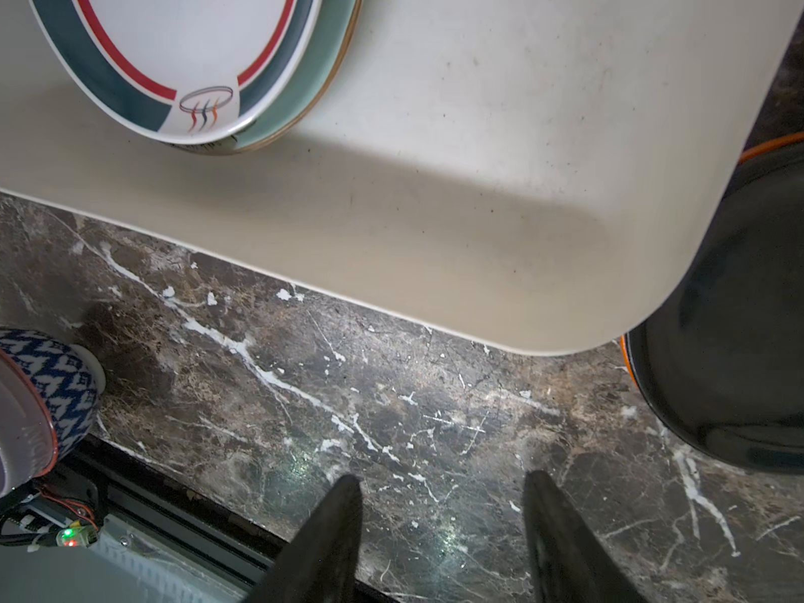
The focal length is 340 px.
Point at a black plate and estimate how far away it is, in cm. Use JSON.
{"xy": [777, 357], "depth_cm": 17.8}
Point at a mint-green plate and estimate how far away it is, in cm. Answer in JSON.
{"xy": [331, 36], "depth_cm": 16.4}
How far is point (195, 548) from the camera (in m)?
0.340
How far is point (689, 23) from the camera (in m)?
0.152
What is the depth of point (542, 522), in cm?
7.7
